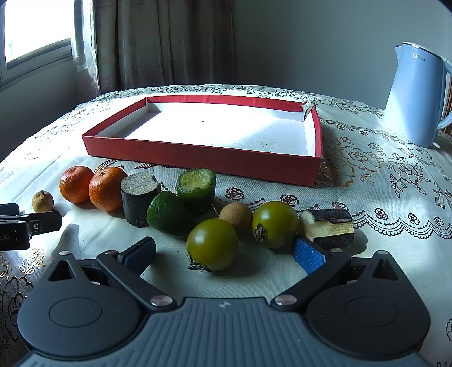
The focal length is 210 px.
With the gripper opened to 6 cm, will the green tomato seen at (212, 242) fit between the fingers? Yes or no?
Yes.
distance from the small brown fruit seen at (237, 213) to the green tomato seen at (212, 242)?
Approximately 3.5 cm.
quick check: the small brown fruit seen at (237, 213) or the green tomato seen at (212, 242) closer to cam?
It looks like the green tomato is nearer.
